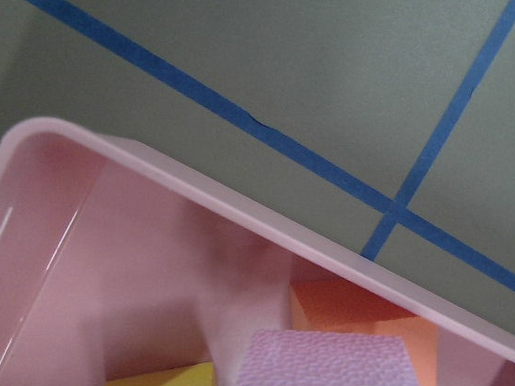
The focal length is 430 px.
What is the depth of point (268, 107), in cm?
23.4
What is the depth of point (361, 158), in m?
0.247
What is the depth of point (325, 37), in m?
0.232
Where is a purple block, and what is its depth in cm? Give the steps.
Pixel: (297, 374)
Endpoints: (239, 373), (413, 373)
Size in pixels = 413 - 239 = 174 px
True size ≈ 4.8 cm
Distance = focal length × true size / size in pixels = 430 × 4.8 / 174 = 11.9 cm
